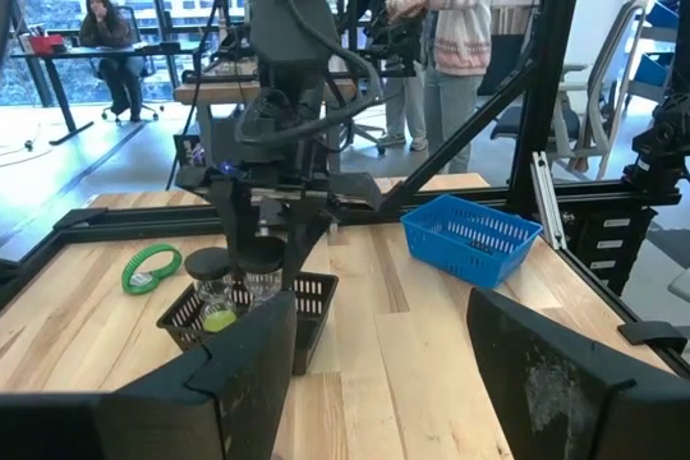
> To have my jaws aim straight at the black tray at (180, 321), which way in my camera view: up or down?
Down
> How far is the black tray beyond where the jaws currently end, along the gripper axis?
0.264 m
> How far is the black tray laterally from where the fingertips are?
Left: 0.181 m
